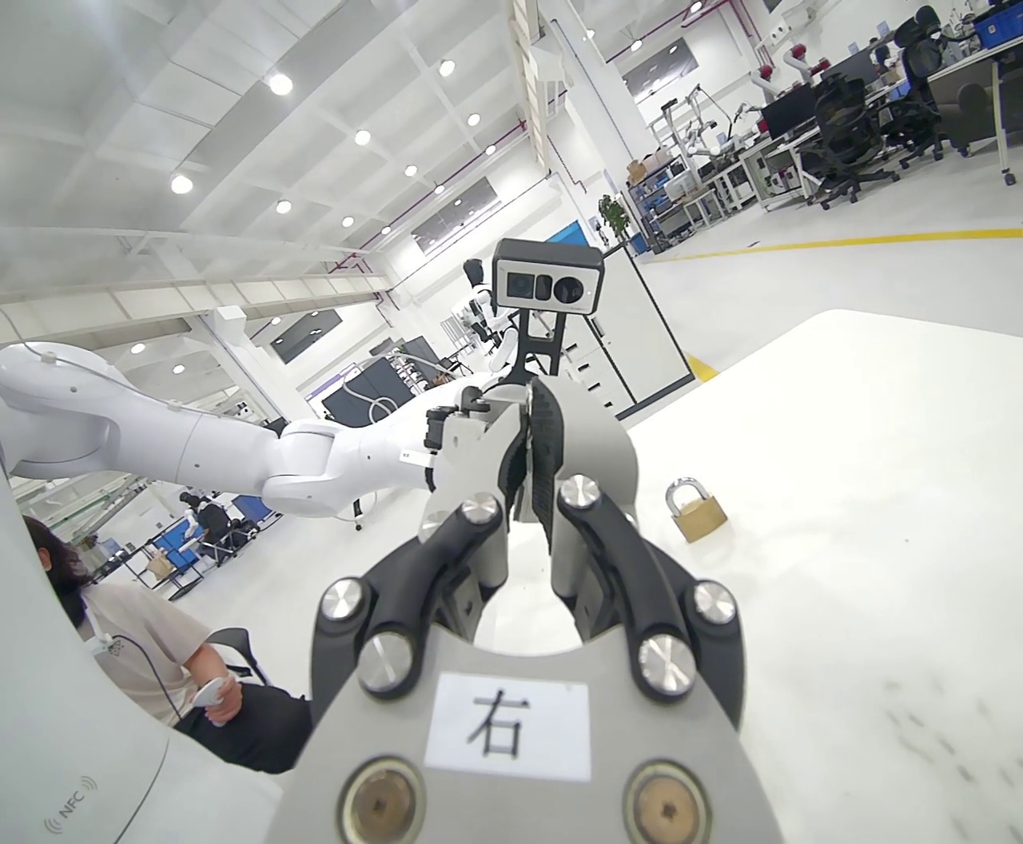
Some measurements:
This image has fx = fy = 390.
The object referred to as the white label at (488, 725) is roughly 2.2 cm long.
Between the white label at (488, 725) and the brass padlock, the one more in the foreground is the white label.
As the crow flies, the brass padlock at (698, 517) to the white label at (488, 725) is 35.8 cm.
